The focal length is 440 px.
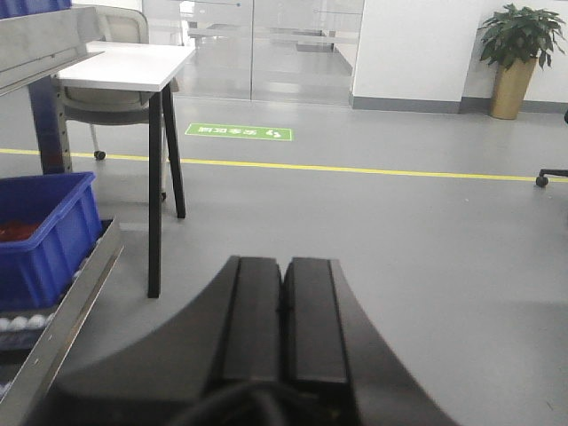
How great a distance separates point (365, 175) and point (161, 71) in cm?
156.6

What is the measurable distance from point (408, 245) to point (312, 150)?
1196 mm

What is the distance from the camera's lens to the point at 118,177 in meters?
2.39

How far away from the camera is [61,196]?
116.0 cm

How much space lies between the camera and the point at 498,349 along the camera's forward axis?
4.476 feet

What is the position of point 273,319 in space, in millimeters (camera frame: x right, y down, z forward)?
(0, 27, 93)

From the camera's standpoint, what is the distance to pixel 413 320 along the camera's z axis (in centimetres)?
146.3

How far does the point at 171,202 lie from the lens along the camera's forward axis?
2.15 meters

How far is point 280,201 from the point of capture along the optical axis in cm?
222.3

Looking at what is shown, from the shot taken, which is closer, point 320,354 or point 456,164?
point 320,354

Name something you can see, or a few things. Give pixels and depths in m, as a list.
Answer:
- blue bin [44,231]: 0.907 m

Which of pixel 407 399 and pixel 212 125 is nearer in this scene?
pixel 407 399

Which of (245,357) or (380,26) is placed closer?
(245,357)

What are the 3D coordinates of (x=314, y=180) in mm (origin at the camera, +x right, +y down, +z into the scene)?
(235, -69, 2469)

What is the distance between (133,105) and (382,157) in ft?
5.29

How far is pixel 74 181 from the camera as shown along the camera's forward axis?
1.15m

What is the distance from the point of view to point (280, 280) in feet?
0.36

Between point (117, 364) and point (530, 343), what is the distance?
63.95 inches
